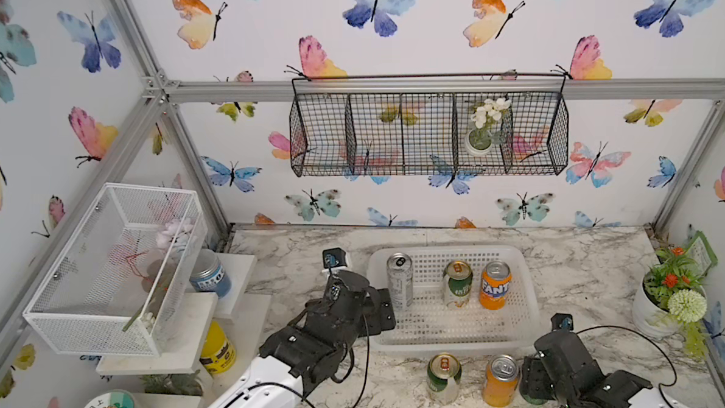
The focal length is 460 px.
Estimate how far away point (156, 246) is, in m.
0.787
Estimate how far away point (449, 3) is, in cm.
85.9
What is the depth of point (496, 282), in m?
0.980
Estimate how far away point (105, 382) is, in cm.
83.0
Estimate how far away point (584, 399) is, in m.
0.631
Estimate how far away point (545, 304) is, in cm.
108.3
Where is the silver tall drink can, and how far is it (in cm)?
(400, 265), 95.9 cm
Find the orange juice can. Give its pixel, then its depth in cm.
(502, 376), 84.4 cm
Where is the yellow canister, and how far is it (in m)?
(218, 352), 0.889 m
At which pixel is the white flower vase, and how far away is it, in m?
(489, 111), 0.900 m
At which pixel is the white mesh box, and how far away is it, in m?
(125, 273), 0.754 m
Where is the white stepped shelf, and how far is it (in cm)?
(209, 335), 77.4 cm
